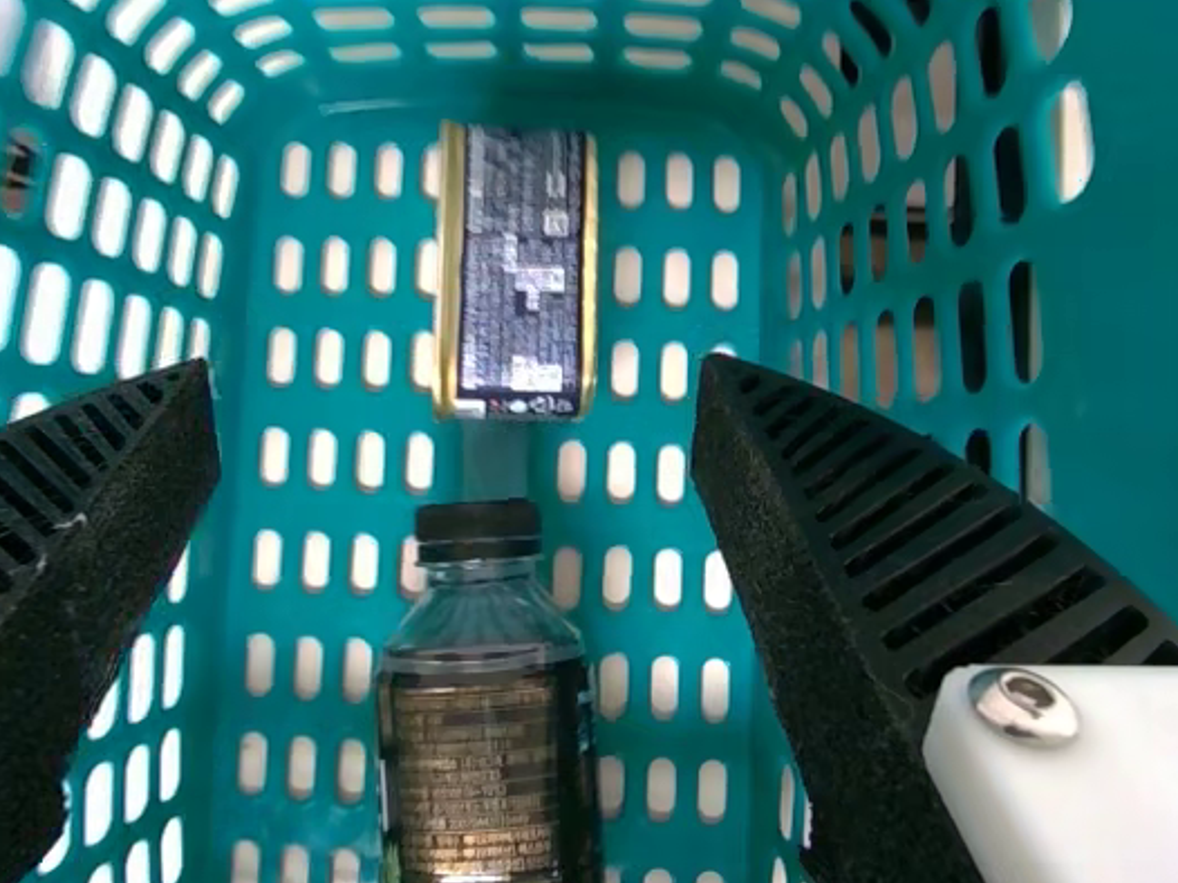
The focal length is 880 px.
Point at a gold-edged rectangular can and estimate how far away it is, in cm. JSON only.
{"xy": [516, 312], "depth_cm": 26.6}
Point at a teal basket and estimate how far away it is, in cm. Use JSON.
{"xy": [122, 104], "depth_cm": 26.0}
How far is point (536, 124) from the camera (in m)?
0.336
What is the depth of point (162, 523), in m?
0.120
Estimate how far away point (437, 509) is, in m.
0.279
